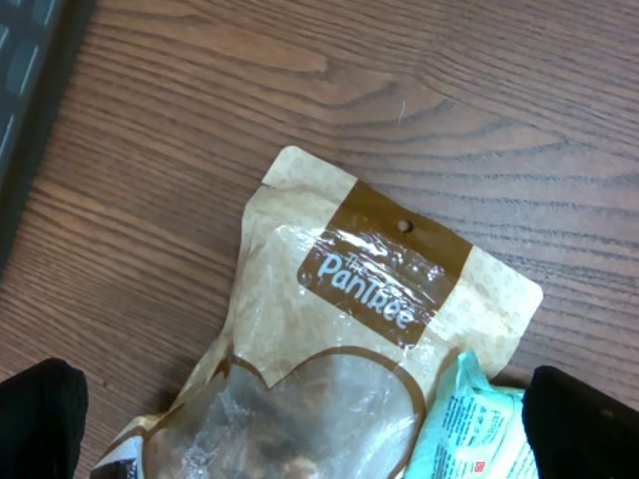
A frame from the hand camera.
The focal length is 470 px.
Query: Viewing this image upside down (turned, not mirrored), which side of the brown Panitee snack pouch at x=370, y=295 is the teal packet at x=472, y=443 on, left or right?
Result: left
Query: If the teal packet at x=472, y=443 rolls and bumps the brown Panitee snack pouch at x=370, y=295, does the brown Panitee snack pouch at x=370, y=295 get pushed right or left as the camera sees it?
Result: left
